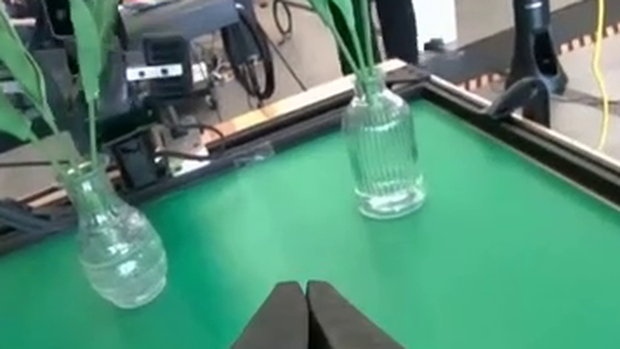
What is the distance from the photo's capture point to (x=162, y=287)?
50.7cm

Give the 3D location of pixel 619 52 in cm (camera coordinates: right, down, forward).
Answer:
(146.2, -57.3, 287.6)

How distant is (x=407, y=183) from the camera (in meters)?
0.52

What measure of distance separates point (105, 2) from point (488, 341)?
36.5cm

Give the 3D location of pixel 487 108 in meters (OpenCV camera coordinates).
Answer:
(0.183, -0.068, 0.614)

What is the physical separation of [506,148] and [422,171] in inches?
3.27

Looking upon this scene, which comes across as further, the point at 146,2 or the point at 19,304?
the point at 146,2

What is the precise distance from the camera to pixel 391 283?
0.44 meters

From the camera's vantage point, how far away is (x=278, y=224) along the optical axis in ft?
1.83

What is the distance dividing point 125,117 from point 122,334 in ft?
0.89

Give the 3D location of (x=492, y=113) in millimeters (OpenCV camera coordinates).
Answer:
(184, -61, 603)

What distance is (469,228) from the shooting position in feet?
1.58

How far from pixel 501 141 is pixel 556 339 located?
0.28 meters

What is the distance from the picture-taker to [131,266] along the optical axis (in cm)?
47.4

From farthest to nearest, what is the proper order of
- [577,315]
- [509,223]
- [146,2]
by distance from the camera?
[146,2] > [509,223] > [577,315]

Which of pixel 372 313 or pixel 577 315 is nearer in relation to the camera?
pixel 577 315

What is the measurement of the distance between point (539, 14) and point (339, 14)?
2390 mm

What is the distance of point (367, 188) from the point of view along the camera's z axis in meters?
0.52

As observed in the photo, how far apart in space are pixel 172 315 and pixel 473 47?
319.6 centimetres

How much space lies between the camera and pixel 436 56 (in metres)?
3.38

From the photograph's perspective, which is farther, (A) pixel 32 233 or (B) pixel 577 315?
(A) pixel 32 233

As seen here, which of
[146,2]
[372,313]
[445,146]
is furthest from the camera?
[146,2]

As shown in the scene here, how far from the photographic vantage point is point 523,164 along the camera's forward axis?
0.55 meters
